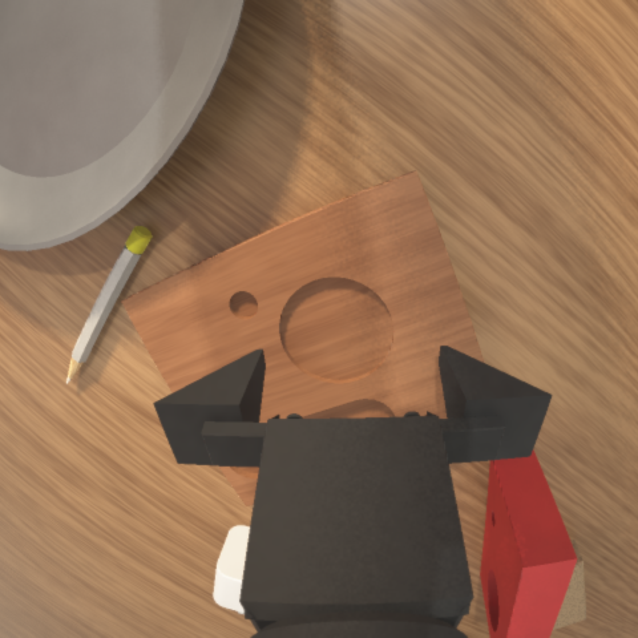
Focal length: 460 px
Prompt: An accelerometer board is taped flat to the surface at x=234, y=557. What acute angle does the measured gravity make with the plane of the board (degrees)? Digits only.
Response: 0

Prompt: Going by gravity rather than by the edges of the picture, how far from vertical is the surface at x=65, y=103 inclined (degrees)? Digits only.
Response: 90

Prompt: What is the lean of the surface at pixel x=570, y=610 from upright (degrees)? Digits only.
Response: 90

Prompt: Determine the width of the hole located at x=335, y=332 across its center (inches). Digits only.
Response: 2.0

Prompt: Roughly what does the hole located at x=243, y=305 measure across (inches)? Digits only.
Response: 0.5

